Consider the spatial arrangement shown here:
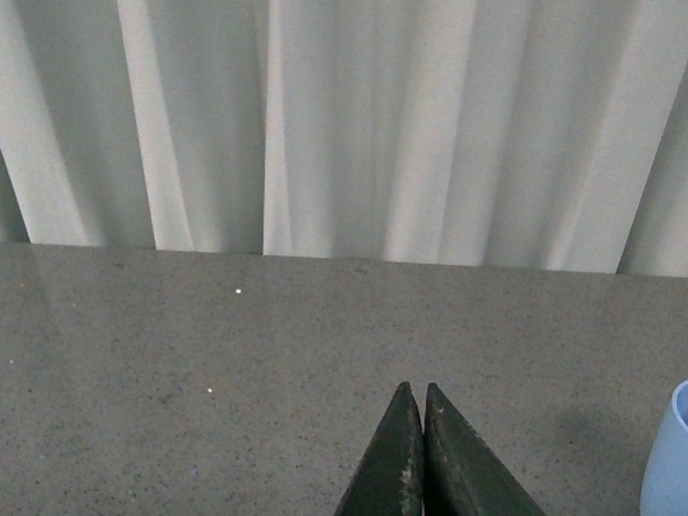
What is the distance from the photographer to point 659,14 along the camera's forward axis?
0.513 metres

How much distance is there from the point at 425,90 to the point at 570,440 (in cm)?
35.2

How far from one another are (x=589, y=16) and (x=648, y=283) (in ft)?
1.039

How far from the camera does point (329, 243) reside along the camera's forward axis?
67.4 cm

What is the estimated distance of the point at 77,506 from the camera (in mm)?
370

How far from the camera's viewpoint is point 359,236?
686 mm

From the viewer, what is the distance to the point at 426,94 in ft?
1.846

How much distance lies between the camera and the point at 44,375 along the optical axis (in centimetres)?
48.9

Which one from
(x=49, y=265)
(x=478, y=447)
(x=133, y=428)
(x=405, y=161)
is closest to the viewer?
(x=478, y=447)

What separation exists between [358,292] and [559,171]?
0.264 metres

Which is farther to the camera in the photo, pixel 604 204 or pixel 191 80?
pixel 604 204

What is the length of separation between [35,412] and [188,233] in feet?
0.886

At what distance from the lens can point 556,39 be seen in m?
0.551

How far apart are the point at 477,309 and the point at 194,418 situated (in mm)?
315

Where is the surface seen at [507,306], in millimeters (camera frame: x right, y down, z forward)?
(180, 53, 607)

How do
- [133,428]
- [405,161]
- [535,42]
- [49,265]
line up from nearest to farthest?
[133,428] → [535,42] → [405,161] → [49,265]

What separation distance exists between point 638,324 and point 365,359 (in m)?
0.299

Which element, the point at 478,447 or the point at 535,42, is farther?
the point at 535,42

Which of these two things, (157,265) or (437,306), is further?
(157,265)

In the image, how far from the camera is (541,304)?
2.005ft

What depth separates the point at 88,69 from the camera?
596mm

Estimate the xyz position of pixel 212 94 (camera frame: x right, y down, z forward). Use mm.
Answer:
(-138, -170, 597)

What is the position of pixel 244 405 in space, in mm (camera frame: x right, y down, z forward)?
(-82, 122, 459)
